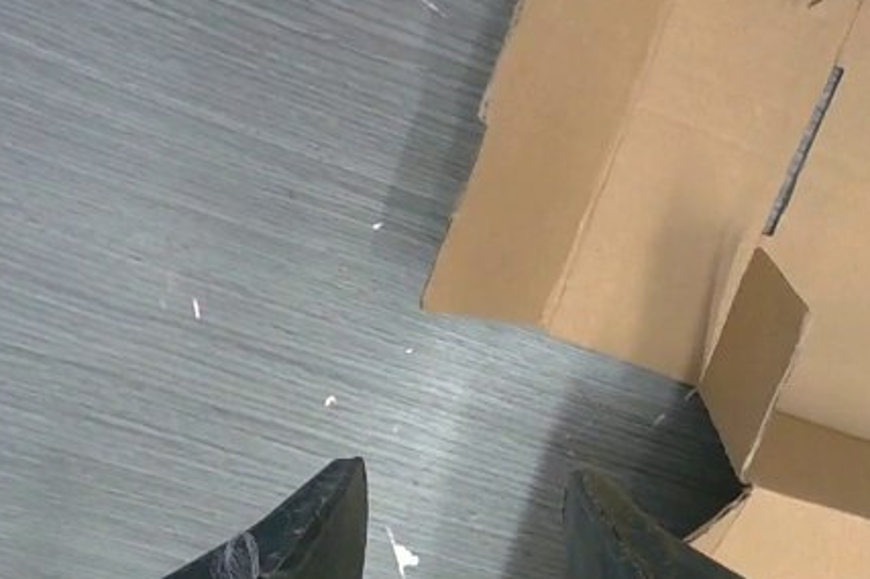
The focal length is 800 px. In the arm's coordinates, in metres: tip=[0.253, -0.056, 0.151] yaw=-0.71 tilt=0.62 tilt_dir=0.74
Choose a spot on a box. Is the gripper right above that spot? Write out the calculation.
Box: at (797, 172)
Going straight down, the gripper lands at: (428, 324)
Offset right in the image ≈ 0.128 m
Offset up in the image ≈ 0.055 m
Image right, in the arm's axes = (cos(yaw), sin(yaw)) = (cos(-0.71), sin(-0.71)) = (0.758, -0.652)
Image up, in the arm's axes = (-sin(yaw), cos(yaw)) = (0.652, 0.758)
Move = offset right · image right + offset up · image up = 0.128 · (0.758, -0.652) + 0.055 · (0.652, 0.758) = (0.133, -0.042) m
New position = tip + move = (0.253, -0.056) + (0.133, -0.042) = (0.386, -0.098) m
Distance to move = √(0.133² + (-0.042)²) = 0.139 m
Lined up (within 0.02 m)? 0.139 ≥ 0.02, so no
